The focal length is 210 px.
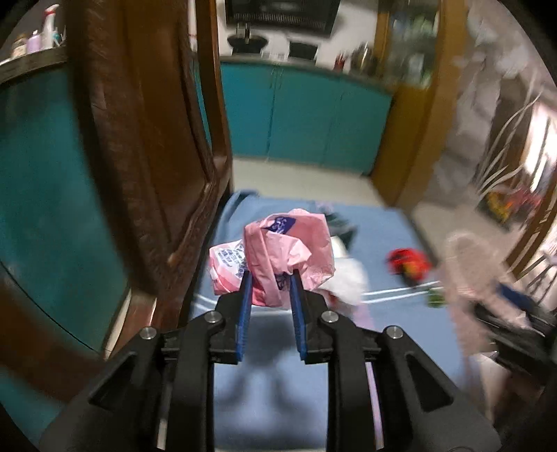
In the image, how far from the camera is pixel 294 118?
4.323 ft

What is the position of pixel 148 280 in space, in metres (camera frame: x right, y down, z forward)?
(-0.091, 0.041, 0.137)

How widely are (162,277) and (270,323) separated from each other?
5.56 inches

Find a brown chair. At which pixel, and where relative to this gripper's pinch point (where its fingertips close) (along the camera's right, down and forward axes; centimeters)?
(139, 156), offset (-9.0, -8.2, -0.8)

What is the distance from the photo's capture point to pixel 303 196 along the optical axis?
1.254m

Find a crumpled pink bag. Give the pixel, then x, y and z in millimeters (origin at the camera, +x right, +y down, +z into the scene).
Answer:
[289,247], at (10, 12, 120)

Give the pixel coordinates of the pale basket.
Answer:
(467, 271)

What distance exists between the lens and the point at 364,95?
1163 millimetres

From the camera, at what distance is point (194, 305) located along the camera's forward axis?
0.754 ft

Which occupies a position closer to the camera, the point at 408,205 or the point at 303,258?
the point at 303,258

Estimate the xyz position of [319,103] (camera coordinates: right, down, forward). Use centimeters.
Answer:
(32.4, -81.3, 123.7)

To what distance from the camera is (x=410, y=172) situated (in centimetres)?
105.2

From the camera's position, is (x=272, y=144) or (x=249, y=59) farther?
(x=272, y=144)

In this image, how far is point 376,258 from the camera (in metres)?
0.331

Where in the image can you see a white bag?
[348, 282]

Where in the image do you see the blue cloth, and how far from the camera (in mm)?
[265, 382], 177 mm

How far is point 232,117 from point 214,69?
3.950ft

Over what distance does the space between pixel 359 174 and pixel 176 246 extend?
1.644m

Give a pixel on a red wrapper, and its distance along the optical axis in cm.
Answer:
(407, 261), 28.1 cm

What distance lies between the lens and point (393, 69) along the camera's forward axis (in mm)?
1166

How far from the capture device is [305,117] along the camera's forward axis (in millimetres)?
1312

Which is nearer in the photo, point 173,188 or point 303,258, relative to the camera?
point 303,258

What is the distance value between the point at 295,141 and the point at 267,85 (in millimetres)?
454
